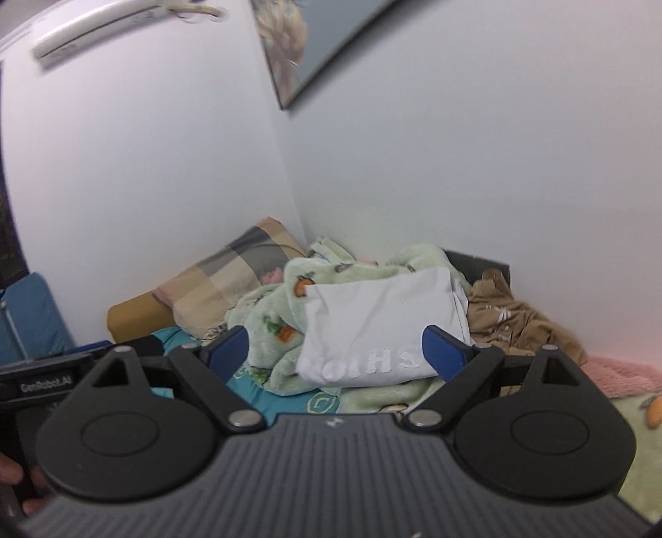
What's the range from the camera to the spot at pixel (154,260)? Around 1.30 m.
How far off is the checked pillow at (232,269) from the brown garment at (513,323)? Around 1.10 m.
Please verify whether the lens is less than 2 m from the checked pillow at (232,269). Yes.
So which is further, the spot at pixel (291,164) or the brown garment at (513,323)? The spot at pixel (291,164).
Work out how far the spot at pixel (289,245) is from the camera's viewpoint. Around 1.36 m.
